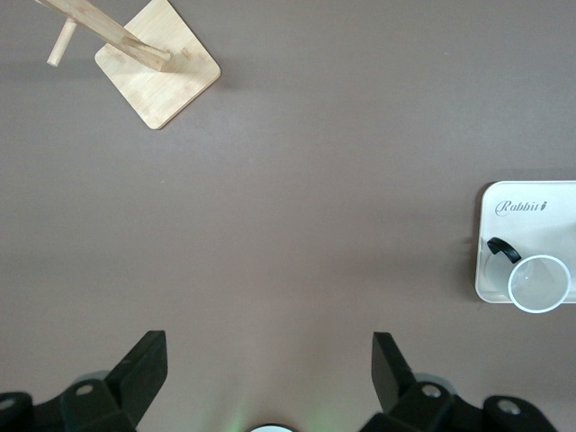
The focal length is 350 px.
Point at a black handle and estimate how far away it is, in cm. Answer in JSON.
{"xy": [497, 245], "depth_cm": 57.0}
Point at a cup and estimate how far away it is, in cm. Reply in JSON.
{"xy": [536, 283], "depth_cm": 59.1}
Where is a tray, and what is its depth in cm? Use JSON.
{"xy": [531, 215], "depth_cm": 60.7}
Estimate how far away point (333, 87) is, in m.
0.592
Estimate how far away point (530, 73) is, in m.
0.575
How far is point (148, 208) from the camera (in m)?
0.638
